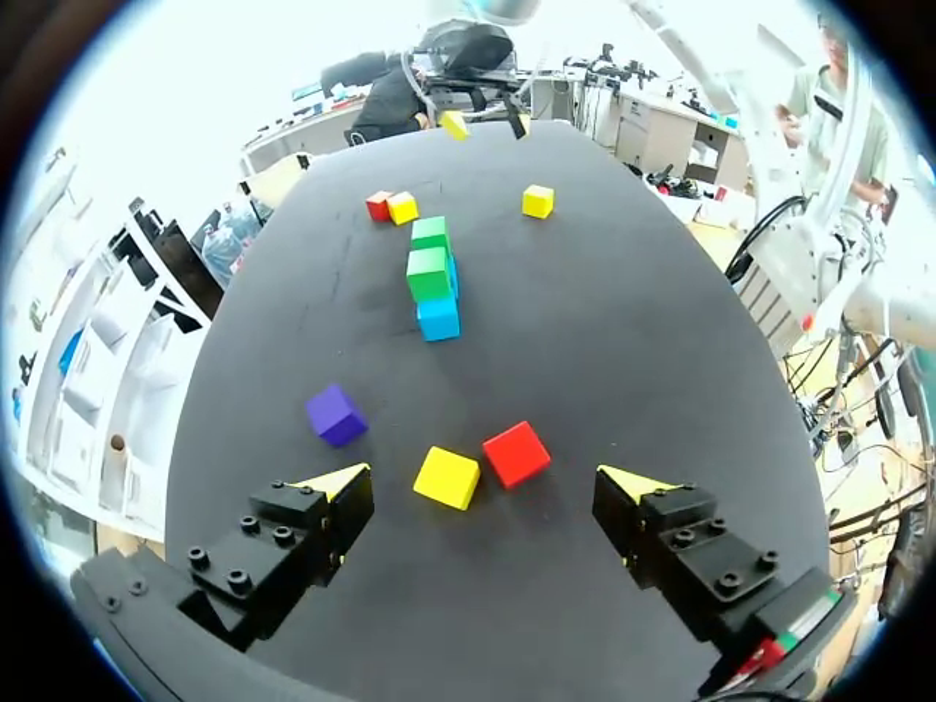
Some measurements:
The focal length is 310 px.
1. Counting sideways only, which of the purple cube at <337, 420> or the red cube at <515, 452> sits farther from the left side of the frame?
The red cube.
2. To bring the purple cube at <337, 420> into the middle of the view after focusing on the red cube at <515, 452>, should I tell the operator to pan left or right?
Left.
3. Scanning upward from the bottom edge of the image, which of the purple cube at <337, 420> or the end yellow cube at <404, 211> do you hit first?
The purple cube.
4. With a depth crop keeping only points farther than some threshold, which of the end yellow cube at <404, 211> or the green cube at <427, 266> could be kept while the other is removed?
The end yellow cube.
